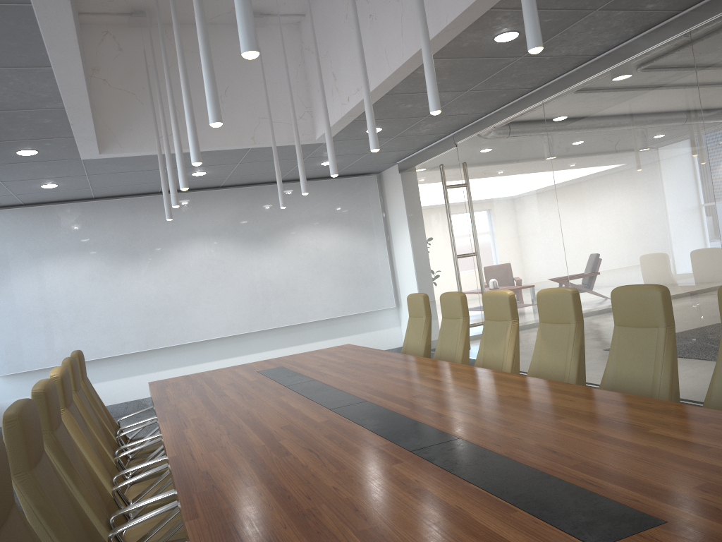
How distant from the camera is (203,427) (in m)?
4.04

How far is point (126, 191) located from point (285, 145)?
323cm

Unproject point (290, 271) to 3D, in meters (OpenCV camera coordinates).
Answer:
(-1.23, 0.01, 10.93)

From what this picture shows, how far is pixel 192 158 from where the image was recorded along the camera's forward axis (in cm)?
426

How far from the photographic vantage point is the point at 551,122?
23.2ft

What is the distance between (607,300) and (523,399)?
11.7 ft

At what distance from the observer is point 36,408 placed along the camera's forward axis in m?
2.79

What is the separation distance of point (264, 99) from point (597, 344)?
492cm

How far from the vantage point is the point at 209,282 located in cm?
1044

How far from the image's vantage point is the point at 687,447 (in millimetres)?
2402

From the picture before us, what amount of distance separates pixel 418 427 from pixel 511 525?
1325 mm

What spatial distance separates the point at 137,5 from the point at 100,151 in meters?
1.66

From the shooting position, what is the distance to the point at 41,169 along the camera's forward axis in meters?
7.48

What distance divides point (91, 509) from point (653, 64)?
5.65m

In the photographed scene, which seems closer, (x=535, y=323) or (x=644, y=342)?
(x=644, y=342)

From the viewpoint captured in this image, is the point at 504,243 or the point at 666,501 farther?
the point at 504,243

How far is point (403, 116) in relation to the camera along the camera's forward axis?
7550 mm

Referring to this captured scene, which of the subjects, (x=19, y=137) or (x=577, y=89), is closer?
(x=19, y=137)

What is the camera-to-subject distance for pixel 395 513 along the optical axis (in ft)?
7.16

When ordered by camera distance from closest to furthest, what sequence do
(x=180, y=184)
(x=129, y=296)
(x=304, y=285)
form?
(x=180, y=184)
(x=129, y=296)
(x=304, y=285)

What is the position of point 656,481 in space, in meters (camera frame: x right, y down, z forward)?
(1.00, 0.71, 2.12)

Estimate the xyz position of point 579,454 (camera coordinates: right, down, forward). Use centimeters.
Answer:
(87, 73, 249)

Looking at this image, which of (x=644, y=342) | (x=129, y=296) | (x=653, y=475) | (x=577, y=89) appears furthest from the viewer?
(x=129, y=296)
